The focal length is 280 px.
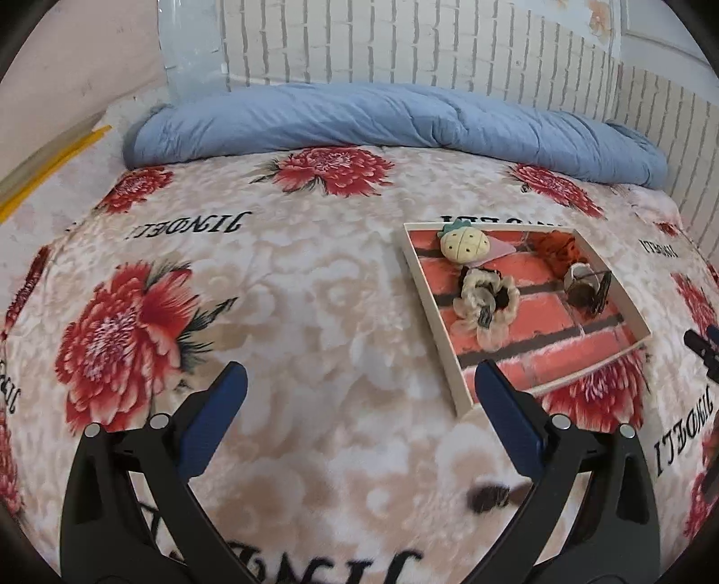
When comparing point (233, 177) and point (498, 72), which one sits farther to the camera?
point (498, 72)

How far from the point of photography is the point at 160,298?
0.286 m

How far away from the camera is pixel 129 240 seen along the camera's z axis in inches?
15.27

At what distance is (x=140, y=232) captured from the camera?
40.6 cm

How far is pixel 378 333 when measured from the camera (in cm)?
26.7

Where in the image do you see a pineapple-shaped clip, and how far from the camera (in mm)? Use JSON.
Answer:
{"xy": [463, 243], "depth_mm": 312}

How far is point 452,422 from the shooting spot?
20.8 centimetres

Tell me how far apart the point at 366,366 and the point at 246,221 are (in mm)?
306

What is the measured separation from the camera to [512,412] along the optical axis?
0.075 metres

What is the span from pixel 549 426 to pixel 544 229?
41.5 centimetres

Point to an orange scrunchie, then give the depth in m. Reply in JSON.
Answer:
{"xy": [554, 249], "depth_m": 0.328}

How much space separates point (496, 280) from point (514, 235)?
5.70 inches

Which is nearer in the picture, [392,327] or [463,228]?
[392,327]

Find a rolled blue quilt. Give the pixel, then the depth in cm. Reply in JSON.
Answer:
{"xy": [382, 120], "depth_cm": 60.4}

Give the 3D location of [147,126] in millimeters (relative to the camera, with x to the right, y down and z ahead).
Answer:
(-658, -494, 563)

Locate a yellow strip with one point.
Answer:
(49,166)

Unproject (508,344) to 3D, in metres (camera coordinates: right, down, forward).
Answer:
(0.158, 0.062, 0.259)

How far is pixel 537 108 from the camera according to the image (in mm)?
700

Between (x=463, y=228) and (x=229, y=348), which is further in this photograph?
(x=463, y=228)

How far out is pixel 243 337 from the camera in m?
0.261

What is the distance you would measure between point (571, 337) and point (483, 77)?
1.089 metres

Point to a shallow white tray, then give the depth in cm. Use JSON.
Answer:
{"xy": [427, 296], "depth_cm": 27.1}
